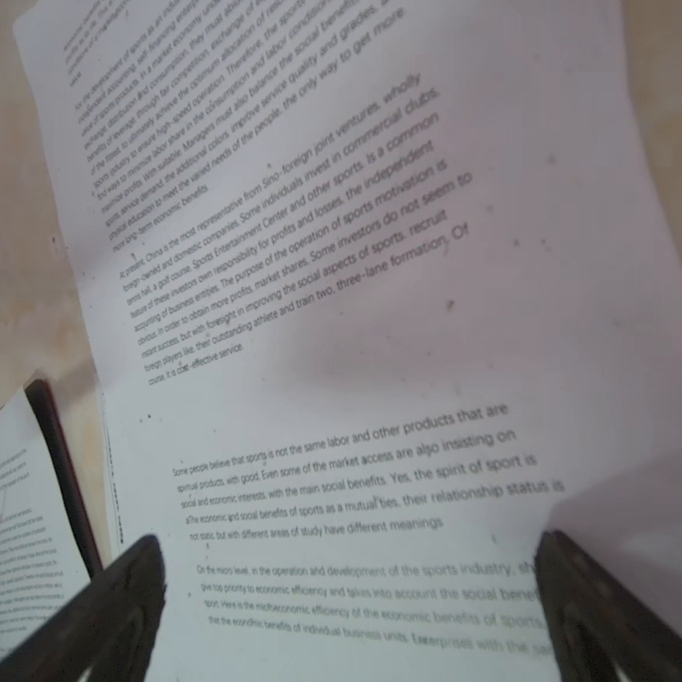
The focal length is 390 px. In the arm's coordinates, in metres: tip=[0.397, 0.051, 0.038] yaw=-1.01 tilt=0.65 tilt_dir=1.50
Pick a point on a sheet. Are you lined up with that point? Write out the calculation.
Sheet: at (394, 328)
Where the gripper would land, going straight down: (394, 501)
Gap right in the picture: about 0.000 m
Gap up in the picture: about 0.049 m
Picture right, in the arm's axes = (cos(yaw), sin(yaw)) = (cos(-1.01), sin(-1.01)) = (0.532, -0.847)
Picture up, in the arm's axes = (-sin(yaw), cos(yaw)) = (0.847, 0.532)
Move = gap right * picture right + gap up * picture up = 0.000 * (0.532, -0.847) + 0.049 * (0.847, 0.532) = (0.042, 0.026) m
Goal = tip + move = (0.397, 0.051) + (0.042, 0.026) = (0.439, 0.077) m
Length of the move = sqrt(0.042^2 + 0.026^2) = 0.049 m
Lined up (within 0.02 m)? 0.049 >= 0.02, so no
